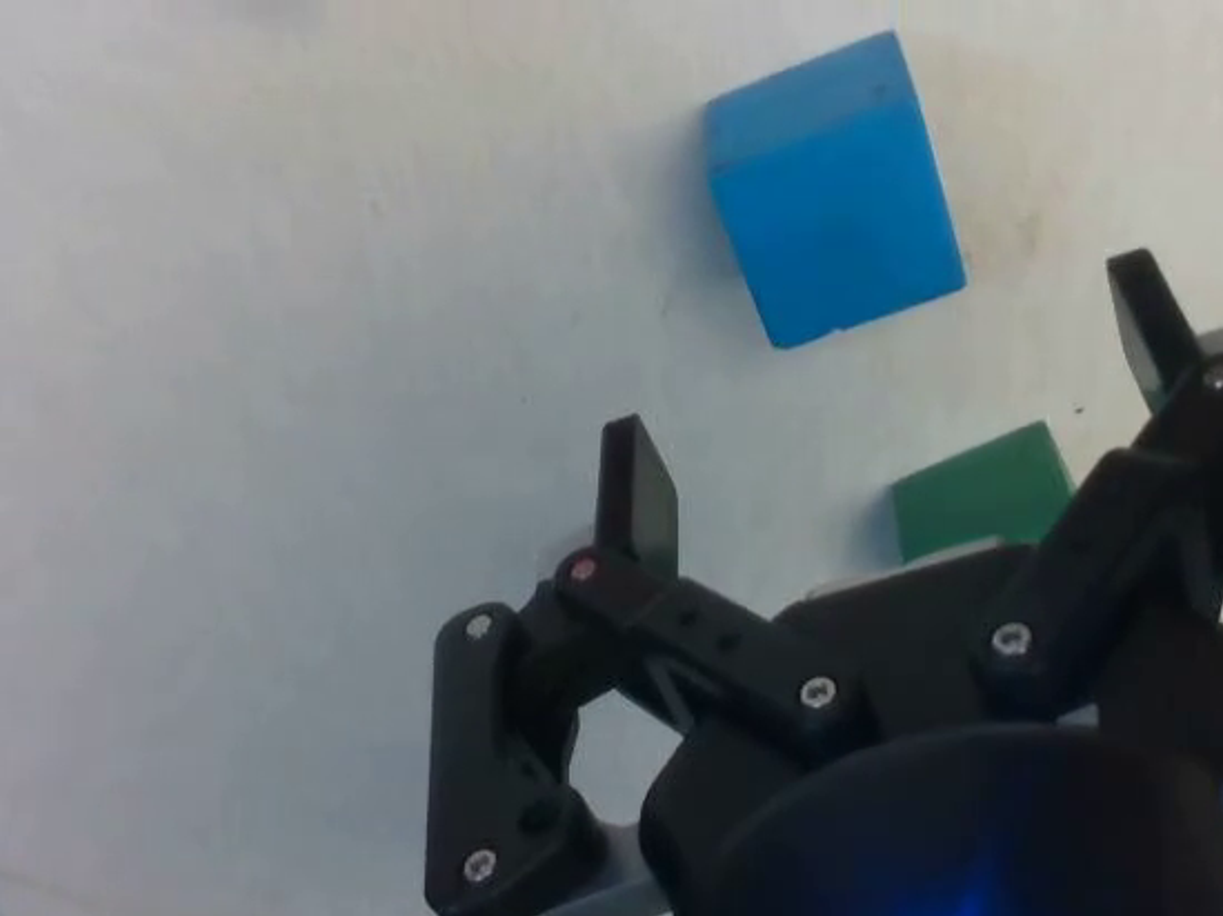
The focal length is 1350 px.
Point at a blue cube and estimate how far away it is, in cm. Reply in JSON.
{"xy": [828, 194], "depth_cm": 30.8}
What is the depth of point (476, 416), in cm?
40.5
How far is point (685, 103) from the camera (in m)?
0.35
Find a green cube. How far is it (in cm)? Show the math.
Position in the image: (1006, 488)
Opposite edges: (898, 537), (1065, 470)
Size in pixels = √((1065 − 898)² + (537 − 470)²) = 180 px
Actual size ≈ 5.1 cm
Distance = focal length × actual size ÷ size in pixels = 1350 × 5.1 ÷ 180 = 38.2 cm
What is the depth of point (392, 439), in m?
0.41
